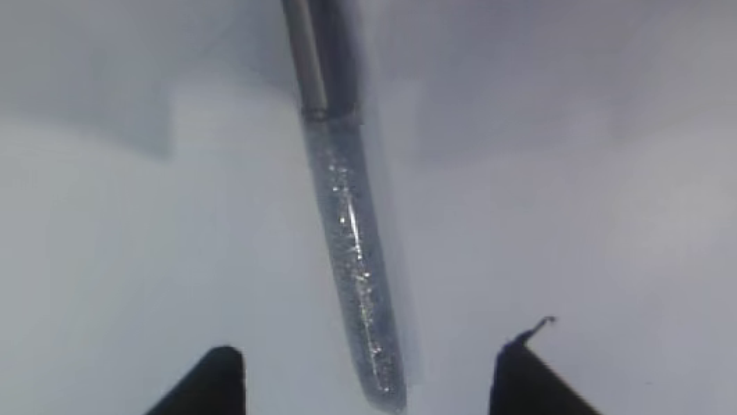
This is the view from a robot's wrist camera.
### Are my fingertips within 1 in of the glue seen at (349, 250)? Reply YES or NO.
NO

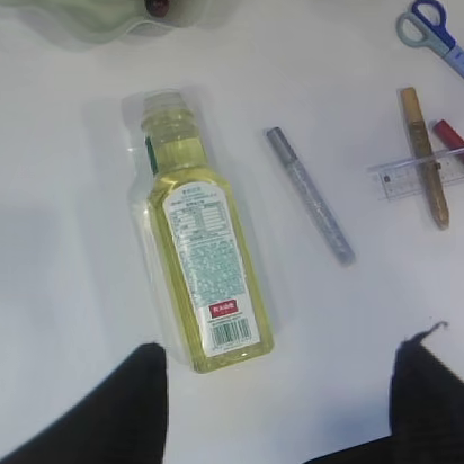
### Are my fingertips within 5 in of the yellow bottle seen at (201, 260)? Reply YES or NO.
NO

